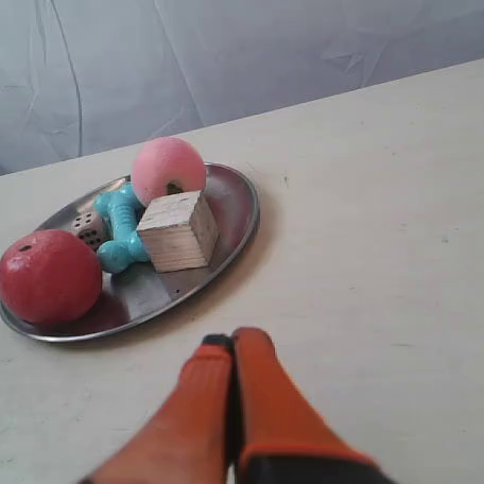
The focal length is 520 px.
The steel plate at (235, 211) doesn't move. Which way, right or left, does the red apple need to travel in the image to reach it? -> Right.
Quick check: is the end effector to the left of the turquoise bone? (yes/no) -> No.
Toward which side of the frame must the red apple be moved to get to the wooden cube at (178, 231)? Say left or right. -> Right.
